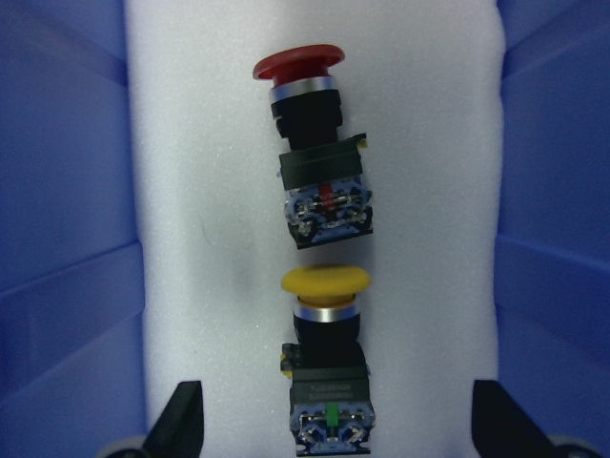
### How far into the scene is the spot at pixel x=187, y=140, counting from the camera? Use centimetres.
It's 20.7 cm away.

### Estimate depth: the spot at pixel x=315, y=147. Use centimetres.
17.6 cm or so.

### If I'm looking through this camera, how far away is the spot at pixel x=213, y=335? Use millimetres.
About 216 mm.

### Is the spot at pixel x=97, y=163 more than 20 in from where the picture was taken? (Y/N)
N.

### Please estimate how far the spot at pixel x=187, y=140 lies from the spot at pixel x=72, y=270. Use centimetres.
8.0 cm

